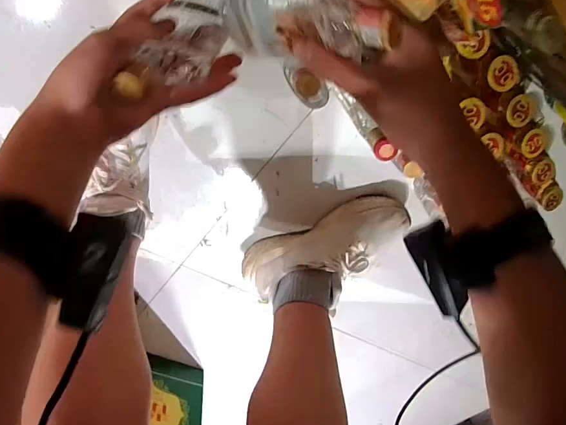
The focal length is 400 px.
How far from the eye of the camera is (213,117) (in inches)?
20.29

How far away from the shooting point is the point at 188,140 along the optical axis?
0.531 meters

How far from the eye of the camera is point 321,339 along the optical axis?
526 millimetres

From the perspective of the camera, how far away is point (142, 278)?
0.705 m

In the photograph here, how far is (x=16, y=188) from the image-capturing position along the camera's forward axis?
0.192 meters

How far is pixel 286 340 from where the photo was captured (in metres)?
0.526

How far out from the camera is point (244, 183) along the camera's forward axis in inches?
23.47

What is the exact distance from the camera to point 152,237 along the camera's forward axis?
640 millimetres
